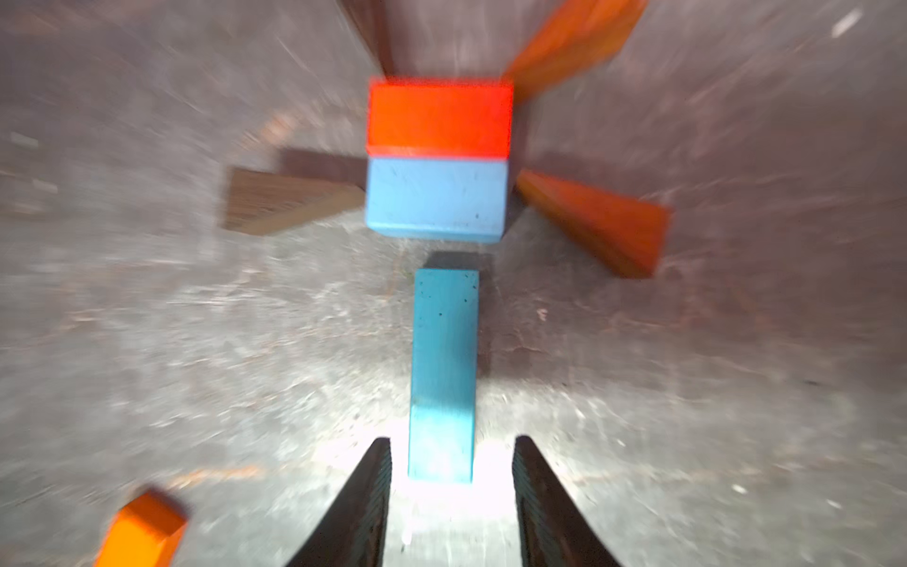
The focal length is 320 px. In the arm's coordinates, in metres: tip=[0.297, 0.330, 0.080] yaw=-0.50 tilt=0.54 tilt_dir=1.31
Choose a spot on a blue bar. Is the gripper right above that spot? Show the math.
Blue bar: at (444, 373)
Where the gripper would land: (464, 406)
Error right in the picture: about -0.008 m
Error up in the picture: about 0.013 m
Picture right, in the arm's axes = (cos(yaw), sin(yaw)) = (cos(-0.50), sin(-0.50)) = (0.878, -0.479)
Picture up, in the arm's axes = (-sin(yaw), cos(yaw)) = (0.479, 0.878)
Move = error right * picture right + error up * picture up = -0.008 * (0.878, -0.479) + 0.013 * (0.479, 0.878) = (-0.001, 0.015) m
New position = tip + move = (0.297, 0.330) + (-0.001, 0.015) = (0.296, 0.345) m
Length of the move = sqrt((-0.001)^2 + 0.015^2) = 0.015 m
Lined up (within 0.02 m)? 0.015 < 0.02, so yes
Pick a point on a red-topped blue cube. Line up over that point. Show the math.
Red-topped blue cube: at (438, 159)
Where the gripper would land: (464, 406)
Error right in the picture: about -0.008 m
Error up in the picture: about 0.097 m
Picture right, in the arm's axes = (cos(yaw), sin(yaw)) = (cos(-0.50), sin(-0.50)) = (0.878, -0.479)
Picture up, in the arm's axes = (-sin(yaw), cos(yaw)) = (0.479, 0.878)
Move = error right * picture right + error up * picture up = -0.008 * (0.878, -0.479) + 0.097 * (0.479, 0.878) = (0.039, 0.089) m
New position = tip + move = (0.297, 0.330) + (0.039, 0.089) = (0.336, 0.419) m
Length of the move = sqrt(0.039^2 + 0.089^2) = 0.097 m
Lined up before moving (within 0.02 m)? 0.097 >= 0.02, so no
